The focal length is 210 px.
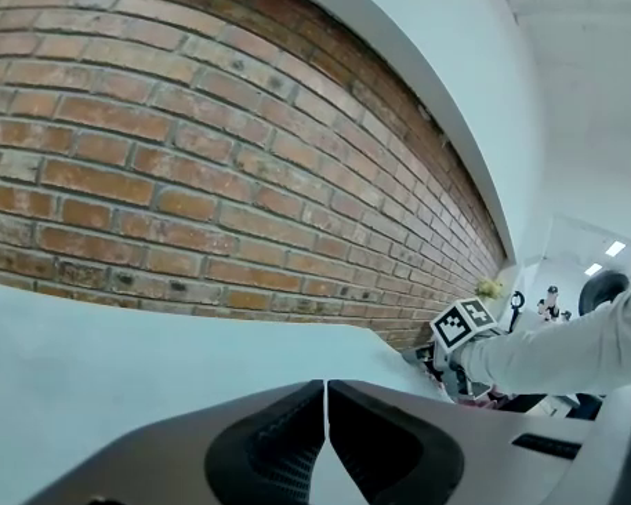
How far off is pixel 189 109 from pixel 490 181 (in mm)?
1055

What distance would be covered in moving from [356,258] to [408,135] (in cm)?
42.5

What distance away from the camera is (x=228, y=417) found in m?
0.058

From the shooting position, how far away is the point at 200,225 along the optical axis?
15.25 inches

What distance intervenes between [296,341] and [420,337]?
1014 mm

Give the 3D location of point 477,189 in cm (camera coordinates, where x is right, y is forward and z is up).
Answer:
(85.4, 93.9, 36.0)

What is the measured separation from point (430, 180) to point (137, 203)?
2.806 feet

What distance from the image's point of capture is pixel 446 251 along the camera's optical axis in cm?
91.9

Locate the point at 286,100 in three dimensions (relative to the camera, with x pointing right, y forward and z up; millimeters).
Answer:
(-62, 400, 326)

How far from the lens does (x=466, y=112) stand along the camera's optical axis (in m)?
0.490

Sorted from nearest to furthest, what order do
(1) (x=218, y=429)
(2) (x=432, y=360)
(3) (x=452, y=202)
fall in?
(1) (x=218, y=429)
(2) (x=432, y=360)
(3) (x=452, y=202)

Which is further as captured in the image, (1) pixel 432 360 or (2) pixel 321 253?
(2) pixel 321 253

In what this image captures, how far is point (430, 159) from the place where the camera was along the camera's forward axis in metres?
0.677

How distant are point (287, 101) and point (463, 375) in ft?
2.047

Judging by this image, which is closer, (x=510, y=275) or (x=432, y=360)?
(x=432, y=360)

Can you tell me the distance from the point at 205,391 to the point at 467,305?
0.397 meters

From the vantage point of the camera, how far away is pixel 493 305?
5.596 ft

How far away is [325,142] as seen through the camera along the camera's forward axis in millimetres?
471

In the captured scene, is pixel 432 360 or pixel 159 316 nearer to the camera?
pixel 159 316

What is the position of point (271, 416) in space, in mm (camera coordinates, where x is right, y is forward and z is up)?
(-17, 61, -59)

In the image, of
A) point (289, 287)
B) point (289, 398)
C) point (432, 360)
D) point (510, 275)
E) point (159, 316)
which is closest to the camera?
point (289, 398)

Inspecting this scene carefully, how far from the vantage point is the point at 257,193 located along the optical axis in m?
0.429

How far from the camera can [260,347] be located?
293 mm
